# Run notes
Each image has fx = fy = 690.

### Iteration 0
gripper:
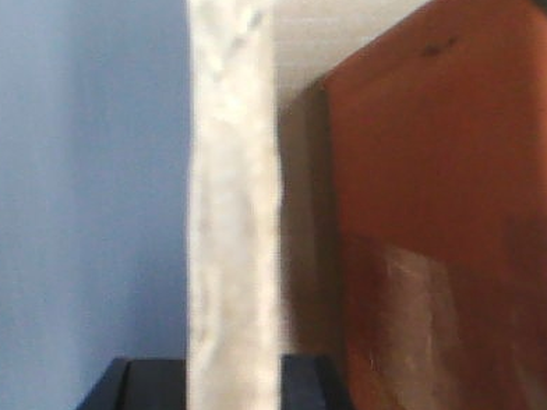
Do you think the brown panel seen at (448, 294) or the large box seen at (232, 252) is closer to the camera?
The large box
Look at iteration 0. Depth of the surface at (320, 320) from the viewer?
Around 27.3 centimetres

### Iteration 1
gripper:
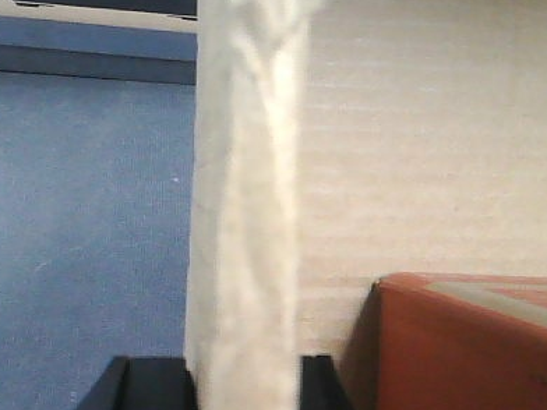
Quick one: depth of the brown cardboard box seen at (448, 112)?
Around 26.2 centimetres

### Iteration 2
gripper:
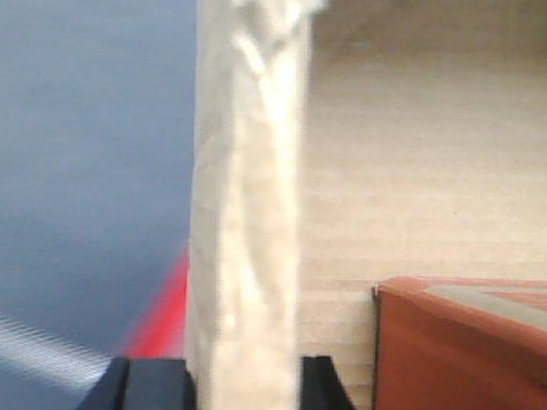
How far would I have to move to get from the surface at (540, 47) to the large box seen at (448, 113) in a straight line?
Around 4.9 centimetres
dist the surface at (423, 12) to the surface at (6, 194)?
Around 46.7 centimetres
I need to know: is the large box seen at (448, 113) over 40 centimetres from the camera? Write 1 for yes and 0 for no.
0
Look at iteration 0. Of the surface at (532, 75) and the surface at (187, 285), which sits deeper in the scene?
The surface at (187, 285)

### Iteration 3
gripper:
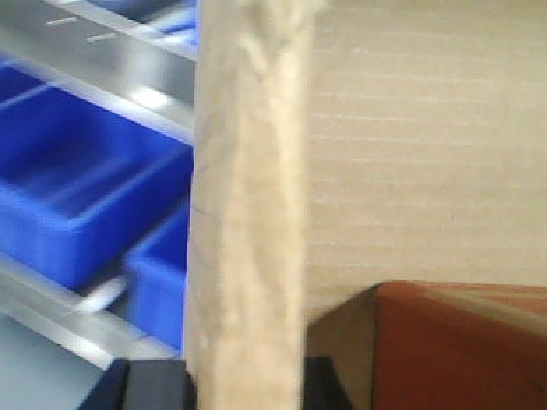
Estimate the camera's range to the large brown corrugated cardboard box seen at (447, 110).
Around 27.9 centimetres

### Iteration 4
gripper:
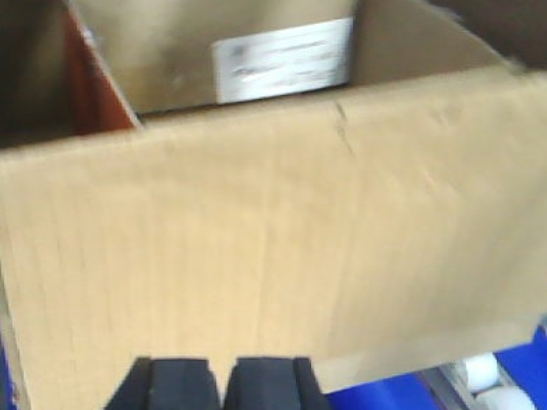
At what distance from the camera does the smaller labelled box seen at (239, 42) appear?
Around 46.8 centimetres
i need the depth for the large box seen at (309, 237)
Around 30.0 centimetres
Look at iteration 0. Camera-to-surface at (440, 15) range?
Around 14.4 centimetres
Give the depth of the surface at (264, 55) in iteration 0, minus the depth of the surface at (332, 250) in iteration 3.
-19.7 centimetres

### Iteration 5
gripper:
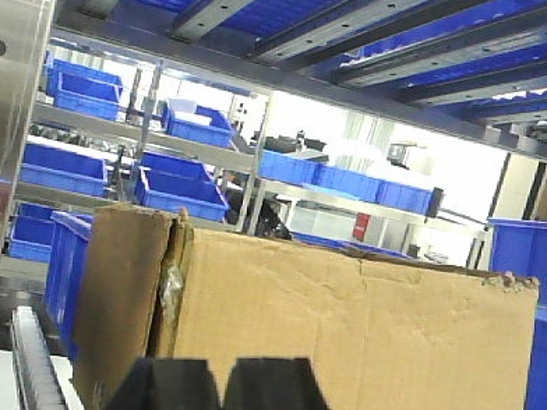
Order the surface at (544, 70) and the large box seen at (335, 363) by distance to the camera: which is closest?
The large box seen at (335, 363)
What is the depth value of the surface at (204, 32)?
Around 95.5 centimetres
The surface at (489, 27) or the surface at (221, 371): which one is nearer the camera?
The surface at (221, 371)
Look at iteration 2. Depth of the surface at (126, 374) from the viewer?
Around 10.4 centimetres
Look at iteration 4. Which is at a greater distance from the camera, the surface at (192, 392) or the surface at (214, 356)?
The surface at (214, 356)
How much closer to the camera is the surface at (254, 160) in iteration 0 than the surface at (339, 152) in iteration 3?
19.8 centimetres
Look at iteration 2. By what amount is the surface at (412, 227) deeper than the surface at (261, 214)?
Around 18.8 centimetres
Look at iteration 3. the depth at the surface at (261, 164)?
Around 7.4 centimetres
